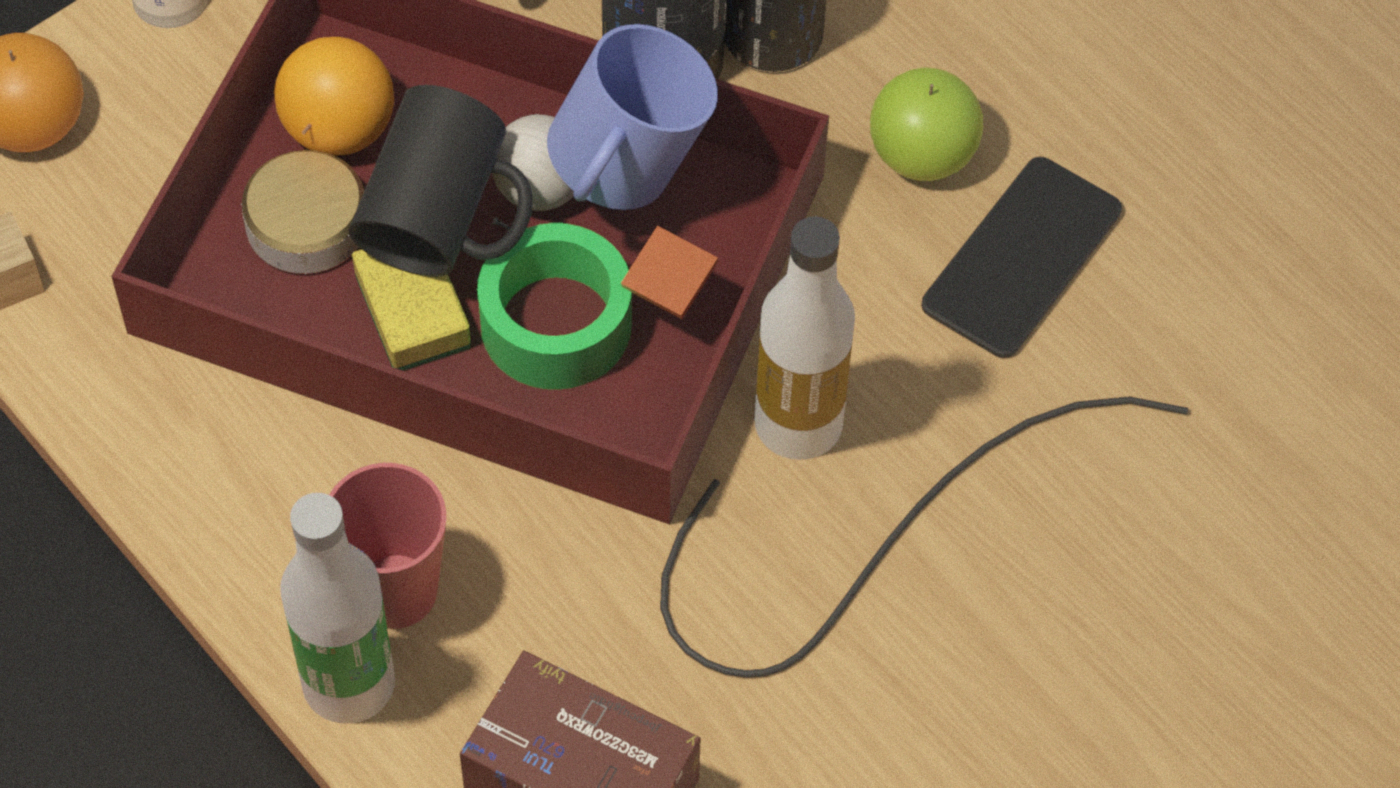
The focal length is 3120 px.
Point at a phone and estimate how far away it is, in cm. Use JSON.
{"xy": [1021, 257], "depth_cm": 217.4}
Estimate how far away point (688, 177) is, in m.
2.21
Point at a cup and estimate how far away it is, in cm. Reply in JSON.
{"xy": [396, 534], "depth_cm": 203.6}
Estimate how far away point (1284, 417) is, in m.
2.12
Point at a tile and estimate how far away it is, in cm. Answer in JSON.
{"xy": [669, 272], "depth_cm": 210.0}
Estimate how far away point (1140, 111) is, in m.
2.25
